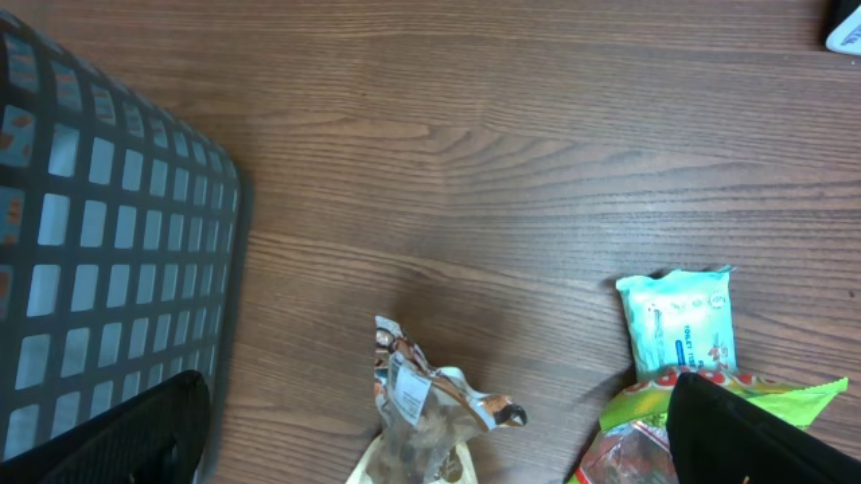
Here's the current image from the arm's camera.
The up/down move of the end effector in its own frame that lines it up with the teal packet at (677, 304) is 11.2 centimeters down.
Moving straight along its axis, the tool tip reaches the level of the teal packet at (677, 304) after 20.1 centimeters.
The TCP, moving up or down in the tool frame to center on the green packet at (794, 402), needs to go 13.4 centimeters down.
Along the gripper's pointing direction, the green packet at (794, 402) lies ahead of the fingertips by 12.7 centimeters.
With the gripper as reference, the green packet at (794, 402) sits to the right.
